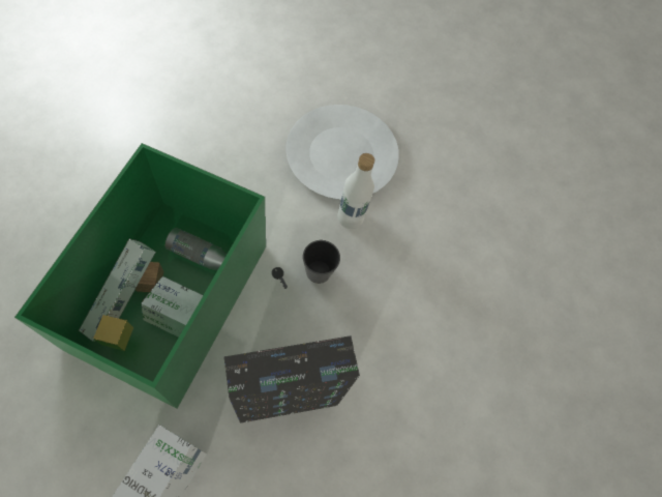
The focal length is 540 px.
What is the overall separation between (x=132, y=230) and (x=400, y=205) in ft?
1.951

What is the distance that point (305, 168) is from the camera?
1255 millimetres

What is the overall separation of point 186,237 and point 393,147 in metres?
0.533

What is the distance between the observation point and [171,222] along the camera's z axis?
46.16 inches

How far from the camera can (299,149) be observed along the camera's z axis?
4.180 feet

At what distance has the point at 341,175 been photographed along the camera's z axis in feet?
4.148

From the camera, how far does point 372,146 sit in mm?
1306

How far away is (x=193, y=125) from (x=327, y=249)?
1.540ft

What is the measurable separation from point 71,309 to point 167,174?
1.030 feet

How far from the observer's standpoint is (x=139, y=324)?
1.071 metres

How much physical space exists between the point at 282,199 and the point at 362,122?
0.941 ft

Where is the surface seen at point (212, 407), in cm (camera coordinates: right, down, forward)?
(-22.7, 30.5, 102.3)

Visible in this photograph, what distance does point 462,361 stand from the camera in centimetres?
111.2

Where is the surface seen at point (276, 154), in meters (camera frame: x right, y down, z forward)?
(-0.129, -0.223, 1.276)

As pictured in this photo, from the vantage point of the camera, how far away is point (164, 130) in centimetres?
127.3

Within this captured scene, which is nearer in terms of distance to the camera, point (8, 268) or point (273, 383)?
point (273, 383)

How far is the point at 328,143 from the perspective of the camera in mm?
1298

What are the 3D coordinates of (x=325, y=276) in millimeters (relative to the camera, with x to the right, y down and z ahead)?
(-12, 58, 1098)

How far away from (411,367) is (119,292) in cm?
59.3
